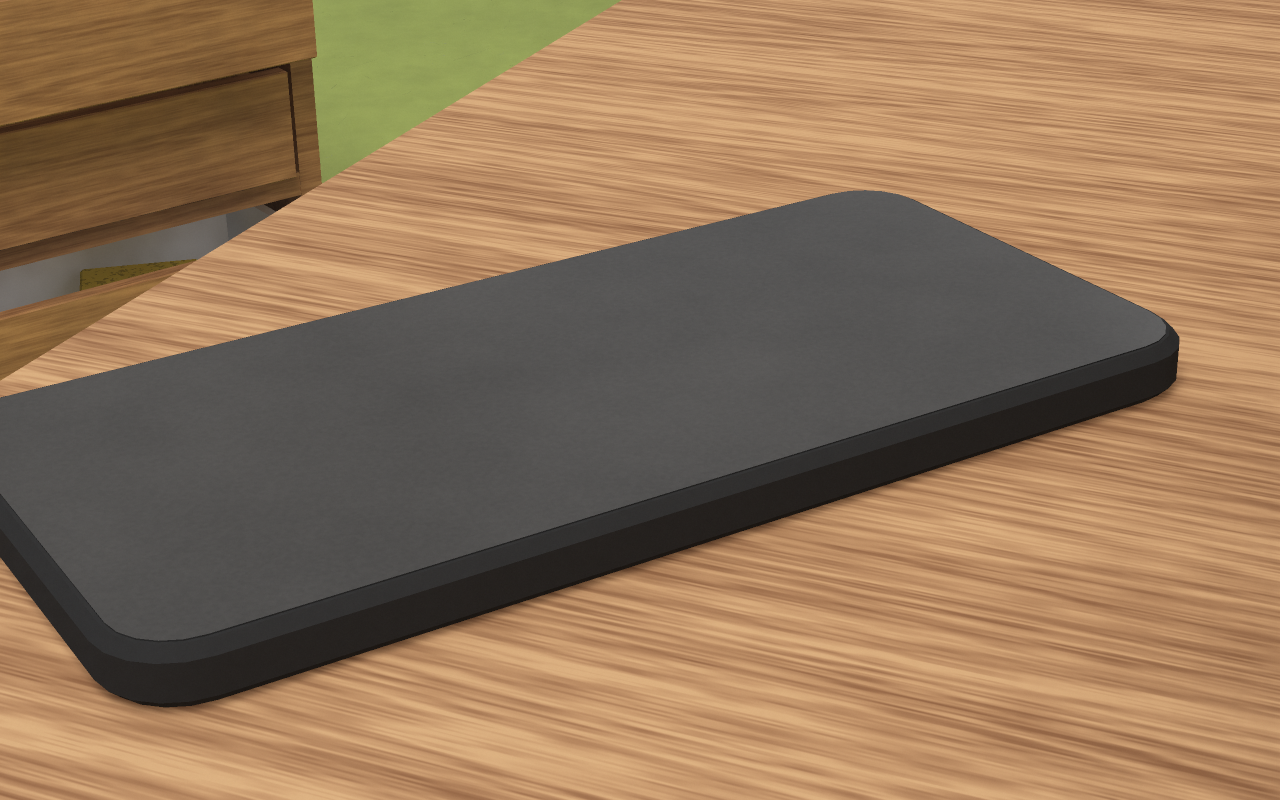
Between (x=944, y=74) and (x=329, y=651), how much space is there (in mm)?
234

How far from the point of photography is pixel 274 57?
62.18 inches

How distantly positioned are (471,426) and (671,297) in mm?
49

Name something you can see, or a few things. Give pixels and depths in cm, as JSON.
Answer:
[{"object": "phone", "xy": [534, 434], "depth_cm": 29.4}]

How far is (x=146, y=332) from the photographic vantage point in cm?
34.6

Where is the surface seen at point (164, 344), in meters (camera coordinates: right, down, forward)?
(-0.070, -0.008, 0.342)

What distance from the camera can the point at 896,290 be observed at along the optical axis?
13.16 inches

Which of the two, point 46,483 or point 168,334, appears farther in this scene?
point 168,334

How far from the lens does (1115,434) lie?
12.19 inches

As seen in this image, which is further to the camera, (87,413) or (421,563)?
(87,413)

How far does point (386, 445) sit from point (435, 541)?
0.026 meters

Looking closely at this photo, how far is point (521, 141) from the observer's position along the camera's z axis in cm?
42.1

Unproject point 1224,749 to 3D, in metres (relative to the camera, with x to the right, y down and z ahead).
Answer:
(0.061, 0.037, 0.243)

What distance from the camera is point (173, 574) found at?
0.263m

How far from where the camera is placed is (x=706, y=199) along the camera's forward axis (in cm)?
39.3

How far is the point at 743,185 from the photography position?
0.398m

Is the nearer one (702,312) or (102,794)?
(102,794)
